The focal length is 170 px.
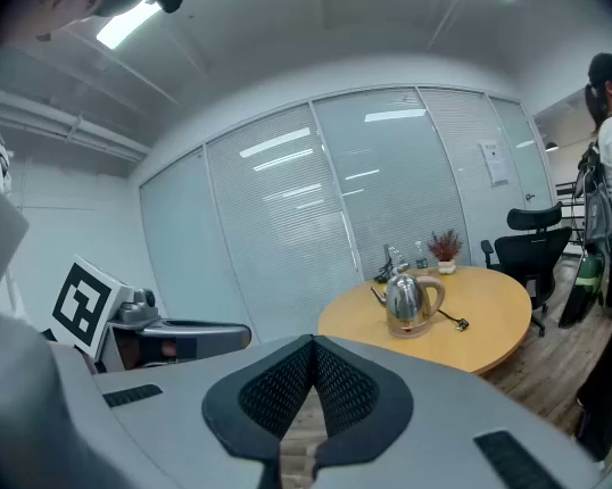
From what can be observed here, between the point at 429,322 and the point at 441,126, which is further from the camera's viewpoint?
the point at 441,126

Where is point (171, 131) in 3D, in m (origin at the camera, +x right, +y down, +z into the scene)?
(-1.552, -1.307, 1.491)

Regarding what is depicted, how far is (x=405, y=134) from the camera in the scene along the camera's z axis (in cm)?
124.3

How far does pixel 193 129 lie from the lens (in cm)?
144.7

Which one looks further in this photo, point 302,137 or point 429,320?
point 302,137

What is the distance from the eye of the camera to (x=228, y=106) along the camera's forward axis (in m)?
1.399

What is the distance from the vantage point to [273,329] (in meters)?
1.425

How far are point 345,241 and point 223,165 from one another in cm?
128.0

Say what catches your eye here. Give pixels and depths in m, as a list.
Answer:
- kettle (406, 296): 0.488 m

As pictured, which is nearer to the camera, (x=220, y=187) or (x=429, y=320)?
(x=429, y=320)

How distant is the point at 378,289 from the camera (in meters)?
0.988

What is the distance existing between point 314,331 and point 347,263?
66.1cm

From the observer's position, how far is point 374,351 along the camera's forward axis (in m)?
0.083

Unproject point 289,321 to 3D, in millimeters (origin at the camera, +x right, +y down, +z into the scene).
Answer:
(-146, 665, 1407)

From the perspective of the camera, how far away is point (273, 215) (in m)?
1.389

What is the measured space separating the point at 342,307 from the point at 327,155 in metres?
1.170

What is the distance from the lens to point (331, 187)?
4.387ft

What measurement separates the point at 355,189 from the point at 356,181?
68mm
